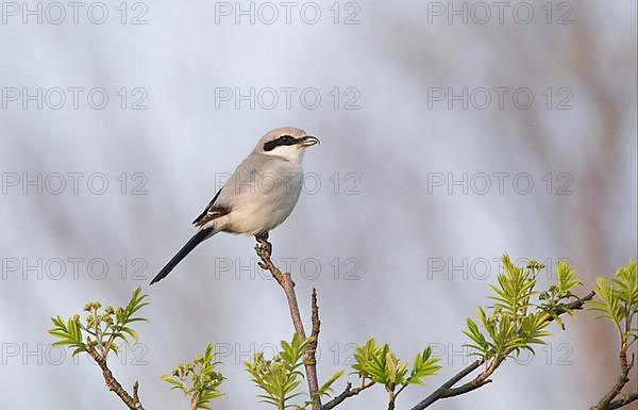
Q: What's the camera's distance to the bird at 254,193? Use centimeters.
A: Estimated at 143 cm.
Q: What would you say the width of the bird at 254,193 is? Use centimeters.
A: Maybe 7 cm.
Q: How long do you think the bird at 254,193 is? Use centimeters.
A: It comes to about 22 cm.
